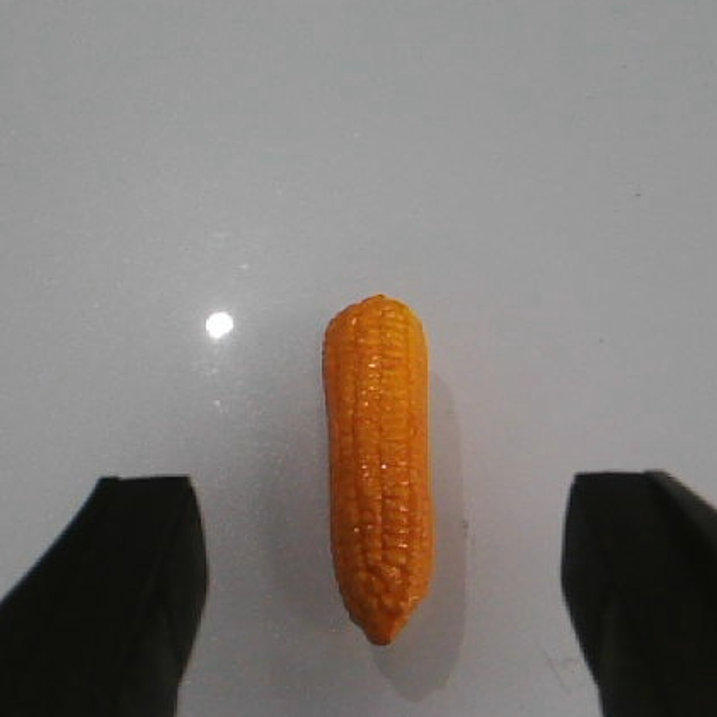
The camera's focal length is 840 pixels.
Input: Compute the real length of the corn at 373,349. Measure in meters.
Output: I'd put the corn at 373,349 at 0.134 meters.
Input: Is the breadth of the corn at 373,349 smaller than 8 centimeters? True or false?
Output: true
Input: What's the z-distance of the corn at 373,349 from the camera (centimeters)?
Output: Around 33.8 centimeters.
